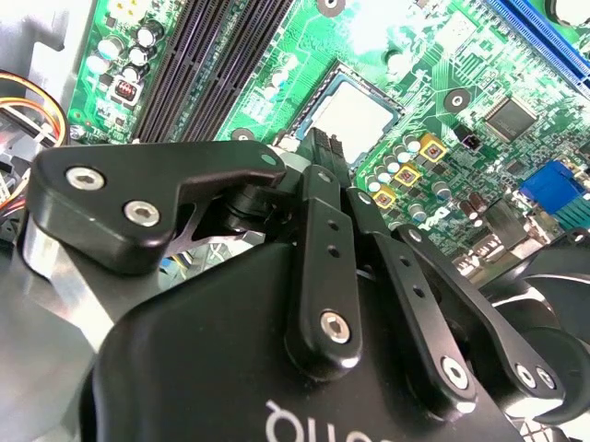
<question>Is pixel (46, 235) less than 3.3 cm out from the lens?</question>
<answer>no</answer>
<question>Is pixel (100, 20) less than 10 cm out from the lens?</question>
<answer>no</answer>
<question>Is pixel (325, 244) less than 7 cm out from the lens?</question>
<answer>no</answer>
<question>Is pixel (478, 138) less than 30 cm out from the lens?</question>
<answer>yes</answer>
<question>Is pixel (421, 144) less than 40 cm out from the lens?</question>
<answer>yes</answer>
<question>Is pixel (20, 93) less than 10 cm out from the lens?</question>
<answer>no</answer>
